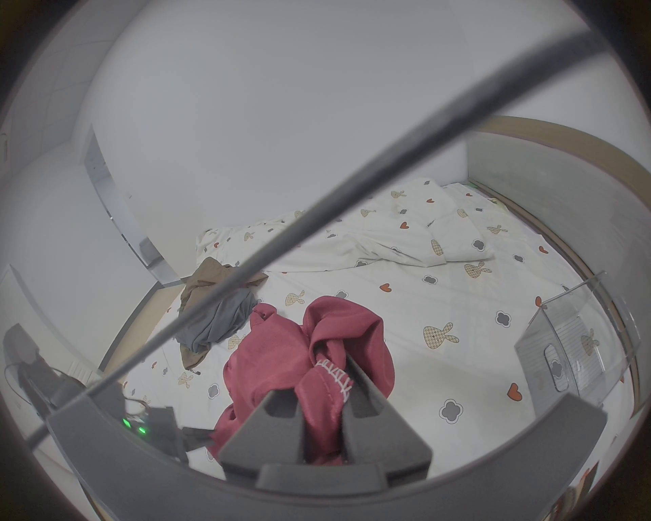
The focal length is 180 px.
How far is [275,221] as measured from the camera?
44.66 inches

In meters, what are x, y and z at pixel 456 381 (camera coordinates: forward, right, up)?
(0.262, 0.270, -0.248)

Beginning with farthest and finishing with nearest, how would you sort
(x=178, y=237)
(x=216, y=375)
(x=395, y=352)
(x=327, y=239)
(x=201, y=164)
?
1. (x=178, y=237)
2. (x=201, y=164)
3. (x=327, y=239)
4. (x=216, y=375)
5. (x=395, y=352)

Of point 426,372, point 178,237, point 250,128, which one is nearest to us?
point 426,372

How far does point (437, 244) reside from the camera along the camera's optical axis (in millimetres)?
497

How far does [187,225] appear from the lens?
131.3cm

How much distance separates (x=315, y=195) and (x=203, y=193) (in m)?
0.852

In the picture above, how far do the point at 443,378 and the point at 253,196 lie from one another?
130.2cm

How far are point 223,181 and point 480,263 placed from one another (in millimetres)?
1458

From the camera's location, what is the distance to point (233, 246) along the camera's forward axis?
3.331 feet

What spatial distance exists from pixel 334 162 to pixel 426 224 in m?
0.636

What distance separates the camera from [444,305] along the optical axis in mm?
406

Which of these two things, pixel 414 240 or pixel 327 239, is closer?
pixel 414 240

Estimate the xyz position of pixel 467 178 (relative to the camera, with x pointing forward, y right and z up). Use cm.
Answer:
(89.8, 94.0, 53.9)

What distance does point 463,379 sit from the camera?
0.258 metres

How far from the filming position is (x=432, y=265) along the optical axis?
514 millimetres

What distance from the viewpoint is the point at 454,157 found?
838 millimetres

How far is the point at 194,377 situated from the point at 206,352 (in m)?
0.098

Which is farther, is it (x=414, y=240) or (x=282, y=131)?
(x=282, y=131)

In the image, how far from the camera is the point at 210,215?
4.032ft

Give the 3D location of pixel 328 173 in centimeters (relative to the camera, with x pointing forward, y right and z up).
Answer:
(98.9, 2.0, 51.9)

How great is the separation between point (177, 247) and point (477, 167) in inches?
101.18

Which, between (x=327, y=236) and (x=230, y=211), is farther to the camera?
(x=230, y=211)
